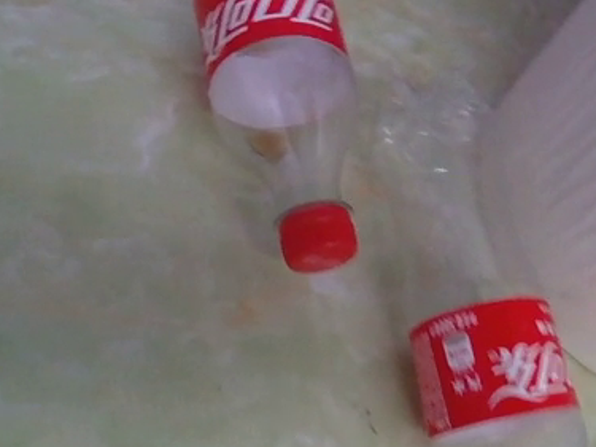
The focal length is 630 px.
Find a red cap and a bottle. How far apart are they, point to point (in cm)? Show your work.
Red cap: pixel (317, 229), depth ≈ 23.7 cm
Bottle: pixel (282, 88), depth ≈ 25.2 cm
Offset across the image ≈ 6.1 cm
Depth offset = 25.2 - 23.7 = 1.5 cm
Straight-line distance = √(offset across the image² + depth offset²) = √(6.1² + 1.5²) = 6.3 cm
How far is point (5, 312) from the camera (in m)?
0.22
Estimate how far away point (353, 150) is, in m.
0.31
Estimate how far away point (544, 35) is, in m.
0.42
